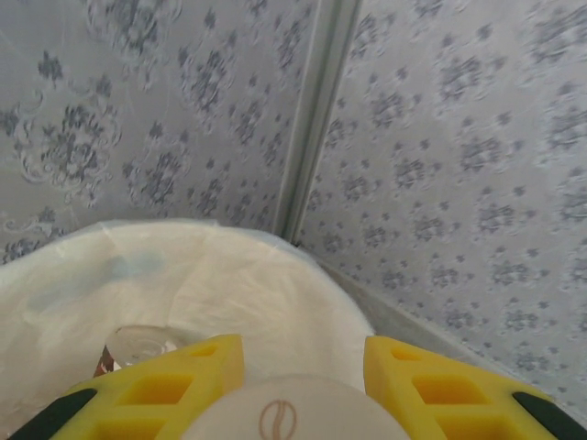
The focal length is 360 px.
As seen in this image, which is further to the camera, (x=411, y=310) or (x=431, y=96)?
(x=411, y=310)

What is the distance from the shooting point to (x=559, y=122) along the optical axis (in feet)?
1.123

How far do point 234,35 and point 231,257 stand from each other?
173 millimetres

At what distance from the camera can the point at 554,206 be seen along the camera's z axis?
0.389 meters

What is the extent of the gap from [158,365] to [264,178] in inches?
16.31

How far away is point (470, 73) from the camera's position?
1.178 feet

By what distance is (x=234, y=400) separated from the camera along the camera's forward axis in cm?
5.8

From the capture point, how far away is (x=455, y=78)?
0.369 metres

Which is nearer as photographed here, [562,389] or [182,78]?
[182,78]

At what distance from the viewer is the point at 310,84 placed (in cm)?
42.9

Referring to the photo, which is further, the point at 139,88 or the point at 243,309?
the point at 243,309

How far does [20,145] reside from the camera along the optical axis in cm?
18.2

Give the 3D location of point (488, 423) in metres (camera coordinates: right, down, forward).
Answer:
(0.030, 0.033, 0.057)

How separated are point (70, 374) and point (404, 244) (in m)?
0.431

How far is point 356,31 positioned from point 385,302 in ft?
1.354

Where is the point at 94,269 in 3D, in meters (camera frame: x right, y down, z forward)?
(-0.139, 0.033, 0.244)

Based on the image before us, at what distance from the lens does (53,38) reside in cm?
17.0

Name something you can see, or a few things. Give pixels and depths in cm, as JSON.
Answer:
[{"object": "white-topped bottle", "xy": [293, 413], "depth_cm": 5.6}]
